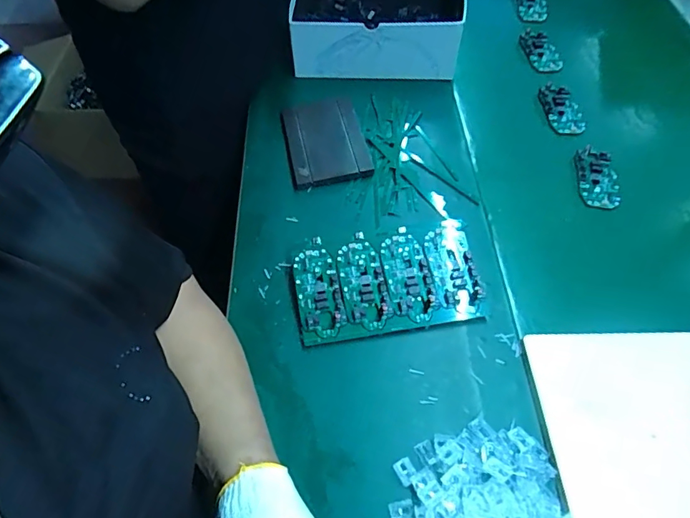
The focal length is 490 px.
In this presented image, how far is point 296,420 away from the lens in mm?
450

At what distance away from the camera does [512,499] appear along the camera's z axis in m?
0.400

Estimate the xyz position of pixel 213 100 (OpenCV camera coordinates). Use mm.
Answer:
(-170, -204, 611)

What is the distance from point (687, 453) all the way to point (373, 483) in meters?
0.261

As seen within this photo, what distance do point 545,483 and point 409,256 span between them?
0.234m

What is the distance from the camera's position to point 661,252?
0.925 m

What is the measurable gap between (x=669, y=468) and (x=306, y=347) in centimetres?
32.1

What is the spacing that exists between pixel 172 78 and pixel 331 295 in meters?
0.324

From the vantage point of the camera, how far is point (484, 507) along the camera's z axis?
0.398 metres

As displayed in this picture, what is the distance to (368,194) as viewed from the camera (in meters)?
0.585

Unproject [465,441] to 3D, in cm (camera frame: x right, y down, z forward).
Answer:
(10.4, 15.9, 43.8)

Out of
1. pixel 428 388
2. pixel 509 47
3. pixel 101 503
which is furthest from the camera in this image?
pixel 509 47

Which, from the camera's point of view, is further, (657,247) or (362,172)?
(657,247)

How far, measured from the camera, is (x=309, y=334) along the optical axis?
1.602 ft

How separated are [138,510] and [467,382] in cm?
31.3

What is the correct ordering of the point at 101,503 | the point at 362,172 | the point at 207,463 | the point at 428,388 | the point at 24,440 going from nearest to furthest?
the point at 24,440, the point at 101,503, the point at 207,463, the point at 428,388, the point at 362,172

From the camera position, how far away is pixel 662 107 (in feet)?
2.925

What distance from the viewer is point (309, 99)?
2.186ft

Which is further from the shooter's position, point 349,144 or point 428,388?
point 349,144

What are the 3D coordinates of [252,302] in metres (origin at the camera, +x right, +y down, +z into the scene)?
(-0.099, 0.046, 0.512)

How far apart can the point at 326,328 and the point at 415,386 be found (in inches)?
3.94

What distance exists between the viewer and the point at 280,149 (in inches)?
24.36

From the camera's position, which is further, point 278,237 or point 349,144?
point 349,144
